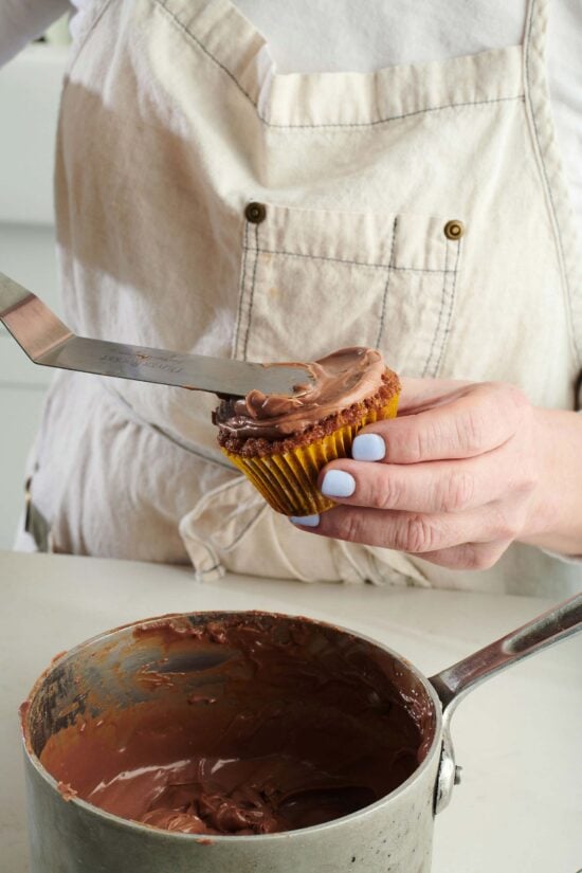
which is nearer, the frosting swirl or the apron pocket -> The frosting swirl
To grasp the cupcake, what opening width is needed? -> 64 mm
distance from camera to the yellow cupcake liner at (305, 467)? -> 556 mm
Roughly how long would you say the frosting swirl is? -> 64 mm
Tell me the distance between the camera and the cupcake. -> 542 mm
